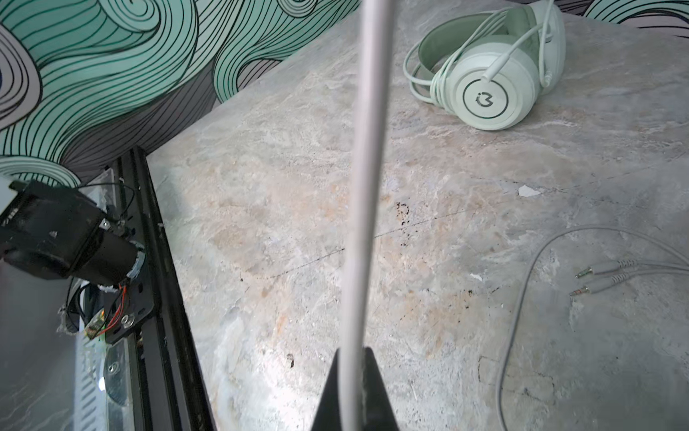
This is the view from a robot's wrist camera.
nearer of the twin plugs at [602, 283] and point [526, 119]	the twin plugs at [602, 283]
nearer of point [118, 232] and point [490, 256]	point [490, 256]
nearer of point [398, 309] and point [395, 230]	point [398, 309]
